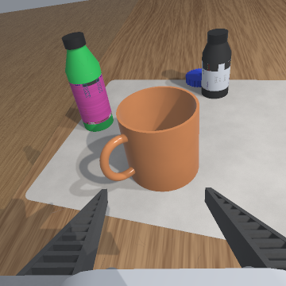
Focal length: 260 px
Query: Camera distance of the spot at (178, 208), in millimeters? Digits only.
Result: 285
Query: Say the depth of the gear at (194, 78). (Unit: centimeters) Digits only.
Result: 47.6
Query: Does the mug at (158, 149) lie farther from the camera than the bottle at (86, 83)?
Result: no
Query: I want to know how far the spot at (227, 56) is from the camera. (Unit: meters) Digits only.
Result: 0.395
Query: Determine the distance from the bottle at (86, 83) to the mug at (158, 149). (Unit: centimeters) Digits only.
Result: 16.4
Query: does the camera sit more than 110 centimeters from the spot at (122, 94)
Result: no
